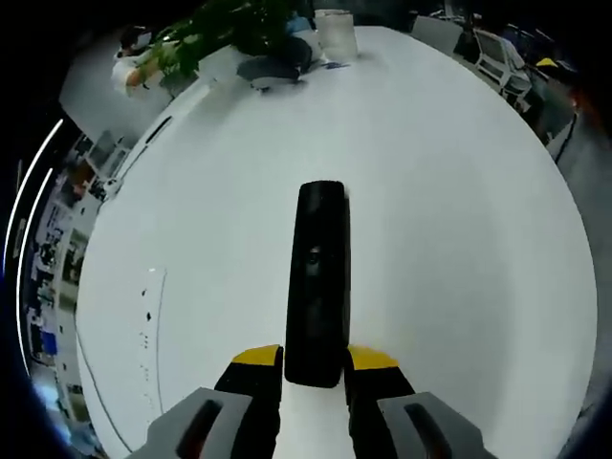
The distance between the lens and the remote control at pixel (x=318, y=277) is 0.131 m.
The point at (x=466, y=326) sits 0.107 m from the camera.
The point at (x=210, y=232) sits 0.183 m from the camera.
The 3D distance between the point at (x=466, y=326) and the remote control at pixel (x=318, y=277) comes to 0.114 m.
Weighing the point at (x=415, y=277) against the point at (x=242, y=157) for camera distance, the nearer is the point at (x=415, y=277).
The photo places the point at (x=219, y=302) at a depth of 0.154 m.
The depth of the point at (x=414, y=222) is 0.143 m.
